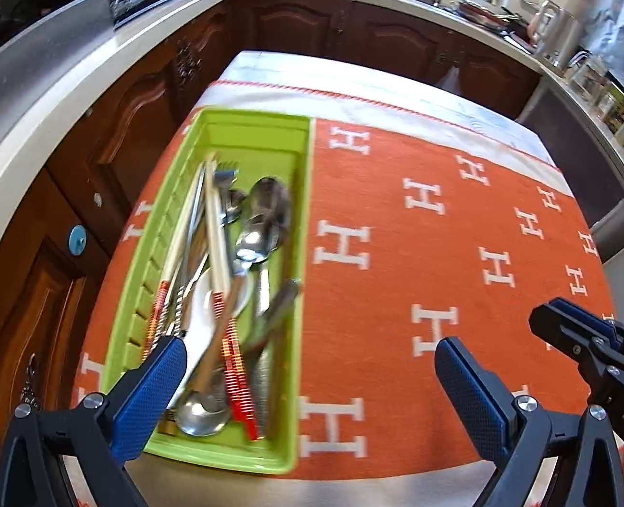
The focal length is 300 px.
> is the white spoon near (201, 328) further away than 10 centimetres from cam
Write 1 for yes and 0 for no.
1
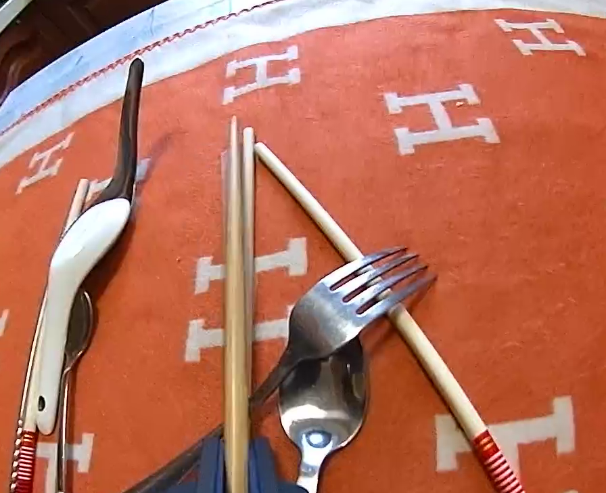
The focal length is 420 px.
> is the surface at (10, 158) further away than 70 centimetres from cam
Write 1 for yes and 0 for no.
0
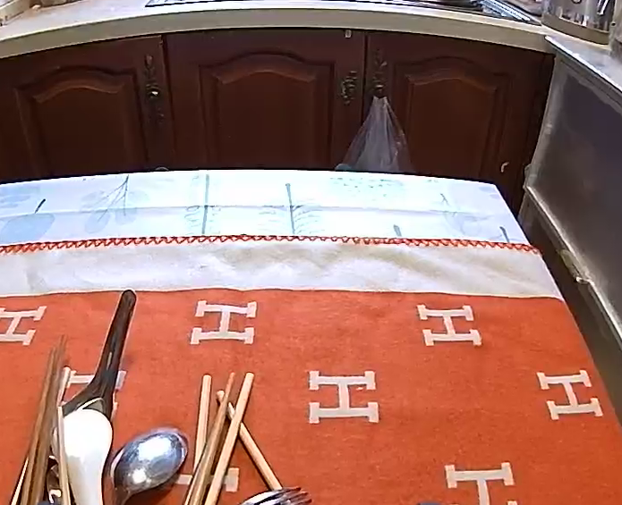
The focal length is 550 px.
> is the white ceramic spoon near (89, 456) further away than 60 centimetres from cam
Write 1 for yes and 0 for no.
0
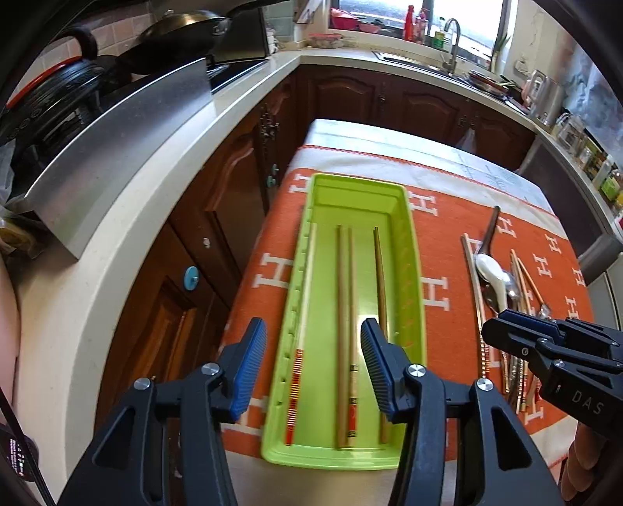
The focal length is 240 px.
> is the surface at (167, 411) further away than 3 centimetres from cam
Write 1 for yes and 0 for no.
1
